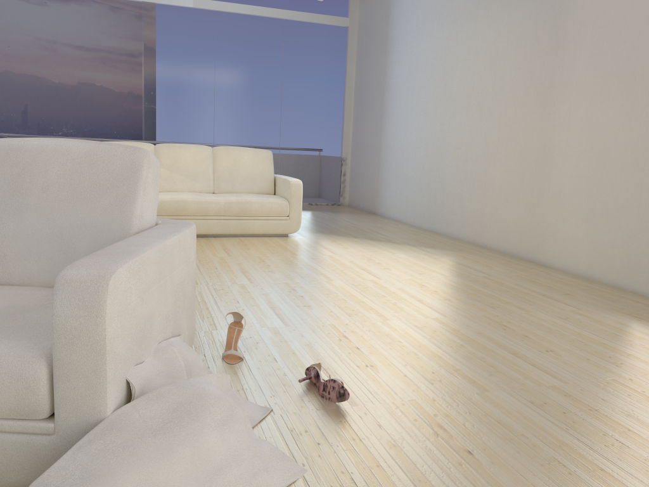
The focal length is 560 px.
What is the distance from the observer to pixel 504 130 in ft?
17.0

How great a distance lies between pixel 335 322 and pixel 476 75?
3730 millimetres

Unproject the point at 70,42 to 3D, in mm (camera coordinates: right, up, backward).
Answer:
(-5664, 4479, -12511)

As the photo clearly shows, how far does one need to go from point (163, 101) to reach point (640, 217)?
20.7 ft

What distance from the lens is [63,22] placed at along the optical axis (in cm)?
1233

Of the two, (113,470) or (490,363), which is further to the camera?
(490,363)

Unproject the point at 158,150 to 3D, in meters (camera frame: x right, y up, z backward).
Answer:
(-1.67, 0.94, -5.67)

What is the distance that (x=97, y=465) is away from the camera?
3.86 ft

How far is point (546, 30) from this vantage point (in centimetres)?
465

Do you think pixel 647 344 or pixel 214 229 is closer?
pixel 647 344

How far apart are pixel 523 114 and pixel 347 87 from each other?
4235mm

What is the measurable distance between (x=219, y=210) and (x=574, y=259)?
10.2 feet

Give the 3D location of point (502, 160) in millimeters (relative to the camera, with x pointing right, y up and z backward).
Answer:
(1653, 775, -5225)

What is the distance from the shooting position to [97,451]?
120 centimetres

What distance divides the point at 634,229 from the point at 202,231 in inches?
140

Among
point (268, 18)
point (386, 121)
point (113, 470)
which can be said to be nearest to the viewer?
point (113, 470)

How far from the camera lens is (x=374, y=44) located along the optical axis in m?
7.99

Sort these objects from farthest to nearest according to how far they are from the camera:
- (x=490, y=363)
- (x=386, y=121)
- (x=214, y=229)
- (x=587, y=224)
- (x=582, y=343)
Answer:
(x=386, y=121), (x=214, y=229), (x=587, y=224), (x=582, y=343), (x=490, y=363)

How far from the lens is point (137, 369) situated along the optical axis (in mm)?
1438

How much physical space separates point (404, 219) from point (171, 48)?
159 inches

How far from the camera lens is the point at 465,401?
2008mm

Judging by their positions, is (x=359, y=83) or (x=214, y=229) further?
(x=359, y=83)

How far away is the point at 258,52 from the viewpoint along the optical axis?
8.24 m
